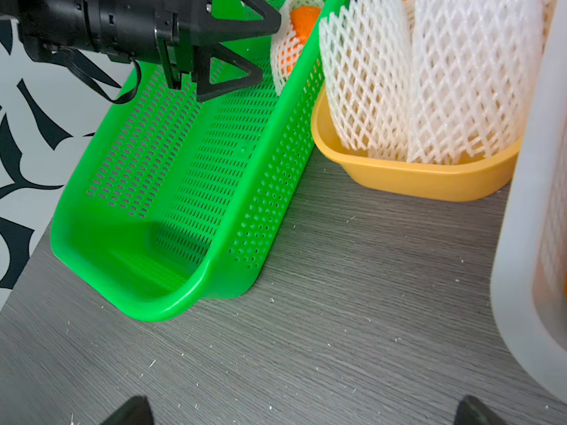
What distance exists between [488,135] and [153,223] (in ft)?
1.25

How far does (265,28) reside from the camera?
0.930ft

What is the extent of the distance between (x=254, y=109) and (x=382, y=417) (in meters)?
0.34

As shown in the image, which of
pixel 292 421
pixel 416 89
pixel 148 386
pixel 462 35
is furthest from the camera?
pixel 148 386

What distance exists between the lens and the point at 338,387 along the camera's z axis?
23.1cm

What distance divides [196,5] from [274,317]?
9.82 inches

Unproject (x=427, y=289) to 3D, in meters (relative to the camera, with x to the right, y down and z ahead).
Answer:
(0.109, 0.054, 0.226)

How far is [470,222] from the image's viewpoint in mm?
229

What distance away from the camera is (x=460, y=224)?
232mm

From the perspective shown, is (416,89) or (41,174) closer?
(416,89)

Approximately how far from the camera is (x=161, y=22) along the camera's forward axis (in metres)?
0.27

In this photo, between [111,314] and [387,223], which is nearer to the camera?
[387,223]

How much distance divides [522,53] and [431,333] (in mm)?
168

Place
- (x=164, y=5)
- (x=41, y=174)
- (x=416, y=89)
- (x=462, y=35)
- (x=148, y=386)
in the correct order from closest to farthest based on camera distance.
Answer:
(x=462, y=35) < (x=416, y=89) < (x=164, y=5) < (x=148, y=386) < (x=41, y=174)

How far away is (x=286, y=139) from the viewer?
264 millimetres

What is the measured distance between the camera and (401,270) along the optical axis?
24.2 cm

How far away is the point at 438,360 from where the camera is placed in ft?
0.67

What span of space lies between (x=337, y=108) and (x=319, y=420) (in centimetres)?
22.0

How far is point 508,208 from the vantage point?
12.4cm

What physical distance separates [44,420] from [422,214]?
0.50 metres

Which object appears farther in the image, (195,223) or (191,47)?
(195,223)

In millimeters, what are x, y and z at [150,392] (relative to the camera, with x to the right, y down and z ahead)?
(-135, 173, 327)

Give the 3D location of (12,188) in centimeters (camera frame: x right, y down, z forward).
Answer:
(-48.6, -3.9, 61.3)
